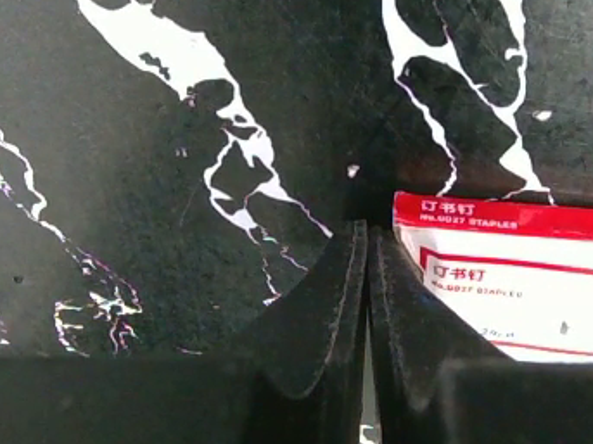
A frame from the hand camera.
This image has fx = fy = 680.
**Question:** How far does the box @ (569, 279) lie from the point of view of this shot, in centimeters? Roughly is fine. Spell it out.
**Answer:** Thirteen centimetres.

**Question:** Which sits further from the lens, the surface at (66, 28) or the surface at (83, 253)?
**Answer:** The surface at (83, 253).

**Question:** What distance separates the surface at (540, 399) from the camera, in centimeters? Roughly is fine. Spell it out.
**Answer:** Three centimetres.

